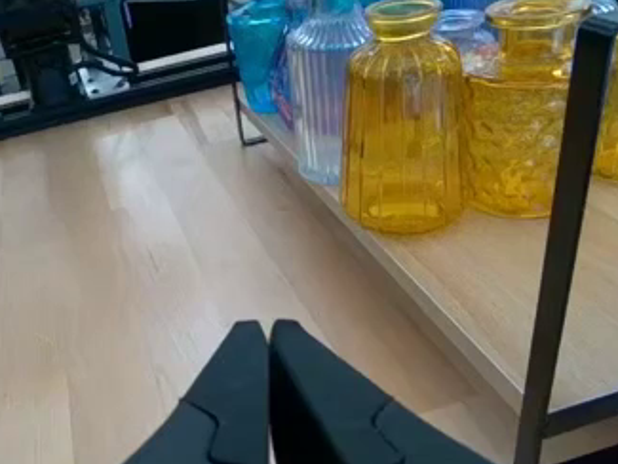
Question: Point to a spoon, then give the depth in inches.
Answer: not in the image

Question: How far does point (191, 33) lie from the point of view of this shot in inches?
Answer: 101.4 inches

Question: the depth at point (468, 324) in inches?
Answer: 10.8 inches

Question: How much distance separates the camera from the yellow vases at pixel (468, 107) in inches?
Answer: 13.0 inches

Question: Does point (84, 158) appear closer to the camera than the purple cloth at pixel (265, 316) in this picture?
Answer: can't see any purple cloth

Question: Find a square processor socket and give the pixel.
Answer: no square processor socket in view

